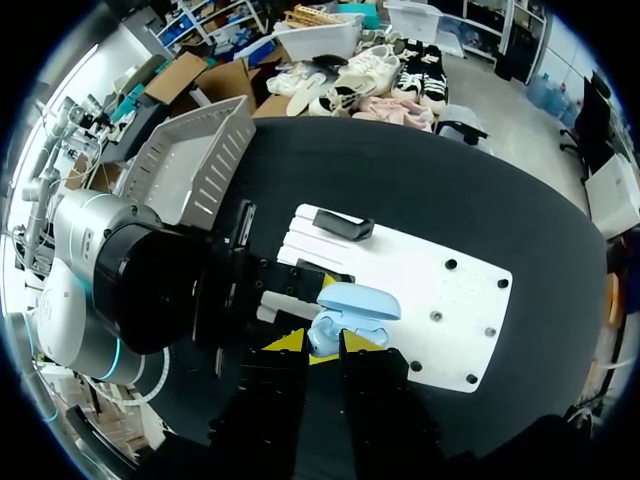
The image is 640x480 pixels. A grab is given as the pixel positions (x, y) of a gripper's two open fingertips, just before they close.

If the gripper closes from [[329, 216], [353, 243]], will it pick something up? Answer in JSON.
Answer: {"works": false, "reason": "too_narrow"}

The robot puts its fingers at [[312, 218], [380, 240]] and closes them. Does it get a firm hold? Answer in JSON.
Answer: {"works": true}

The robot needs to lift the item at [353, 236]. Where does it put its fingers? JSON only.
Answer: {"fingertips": [[338, 247], [350, 214]]}

